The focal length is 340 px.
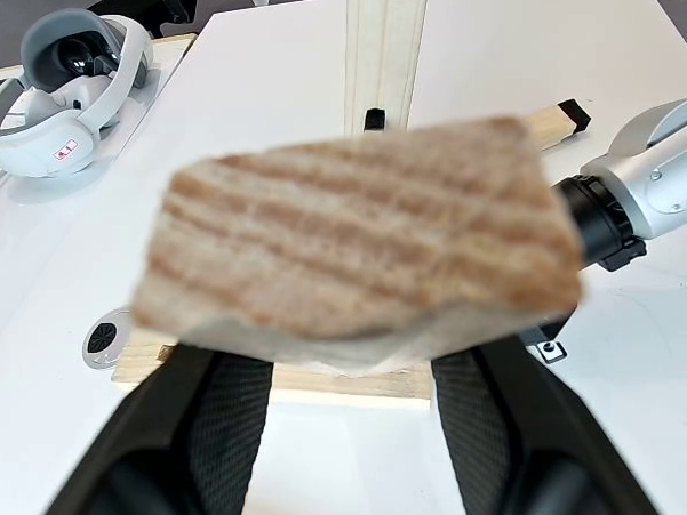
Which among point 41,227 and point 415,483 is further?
point 41,227

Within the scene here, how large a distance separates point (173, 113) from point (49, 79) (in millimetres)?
176

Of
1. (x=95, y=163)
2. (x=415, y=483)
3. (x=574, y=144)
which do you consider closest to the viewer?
(x=415, y=483)

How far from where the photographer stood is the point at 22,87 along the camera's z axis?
0.49 m

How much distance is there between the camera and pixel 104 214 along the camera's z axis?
1.283ft

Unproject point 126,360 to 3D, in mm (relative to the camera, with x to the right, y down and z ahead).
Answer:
(-158, 75, 250)

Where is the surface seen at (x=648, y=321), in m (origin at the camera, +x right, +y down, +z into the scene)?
(0.213, 0.045, 0.238)

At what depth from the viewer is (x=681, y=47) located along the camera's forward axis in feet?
1.29

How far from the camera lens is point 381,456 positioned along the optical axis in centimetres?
21.5

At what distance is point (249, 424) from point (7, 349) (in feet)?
1.22

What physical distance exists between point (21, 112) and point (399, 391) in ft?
1.91

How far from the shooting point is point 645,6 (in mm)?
450

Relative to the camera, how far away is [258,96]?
0.47 m

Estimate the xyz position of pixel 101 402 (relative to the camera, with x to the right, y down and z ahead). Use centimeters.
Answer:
(-18.8, 11.3, 26.5)

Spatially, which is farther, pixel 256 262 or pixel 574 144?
pixel 574 144

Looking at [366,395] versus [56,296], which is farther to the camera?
[56,296]

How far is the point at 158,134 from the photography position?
460 millimetres

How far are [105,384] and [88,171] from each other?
0.966 ft

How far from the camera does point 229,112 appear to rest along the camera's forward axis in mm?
460

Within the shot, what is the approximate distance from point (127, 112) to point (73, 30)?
11.4 cm

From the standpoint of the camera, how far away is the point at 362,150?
0.07 m

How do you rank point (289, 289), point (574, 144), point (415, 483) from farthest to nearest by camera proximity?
point (574, 144) → point (415, 483) → point (289, 289)

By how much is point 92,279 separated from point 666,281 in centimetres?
49.0
